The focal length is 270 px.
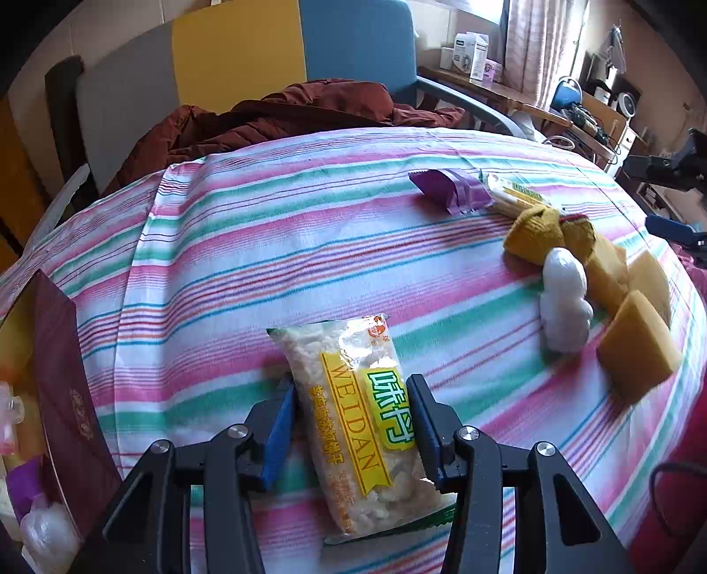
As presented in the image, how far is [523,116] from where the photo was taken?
68.4 cm

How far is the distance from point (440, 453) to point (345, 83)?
531mm

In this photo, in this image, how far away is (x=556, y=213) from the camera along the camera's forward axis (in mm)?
159

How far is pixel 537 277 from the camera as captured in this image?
0.175 m

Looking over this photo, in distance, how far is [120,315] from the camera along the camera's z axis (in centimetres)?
14.3

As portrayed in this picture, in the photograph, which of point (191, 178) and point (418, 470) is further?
point (191, 178)

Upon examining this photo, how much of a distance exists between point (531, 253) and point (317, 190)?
7.17 inches

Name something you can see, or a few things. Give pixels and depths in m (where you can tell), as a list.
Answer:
- striped cloth [309, 229]: 0.188 m
- dark red box [66, 398]
- clear cracker packet [358, 420]

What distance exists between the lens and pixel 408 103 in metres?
0.722

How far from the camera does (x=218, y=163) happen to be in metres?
0.252

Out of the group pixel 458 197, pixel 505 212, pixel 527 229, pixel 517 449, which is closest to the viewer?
pixel 517 449

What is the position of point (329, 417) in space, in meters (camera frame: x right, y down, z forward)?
(-0.008, 0.041, 0.096)

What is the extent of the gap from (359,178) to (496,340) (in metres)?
0.182

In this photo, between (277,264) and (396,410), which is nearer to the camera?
(396,410)

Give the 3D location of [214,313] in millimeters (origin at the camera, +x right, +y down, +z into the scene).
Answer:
(-82, 2, 147)

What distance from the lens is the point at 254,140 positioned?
0.339m

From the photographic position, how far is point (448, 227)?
0.198 meters

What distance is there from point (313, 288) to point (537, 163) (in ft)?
1.358
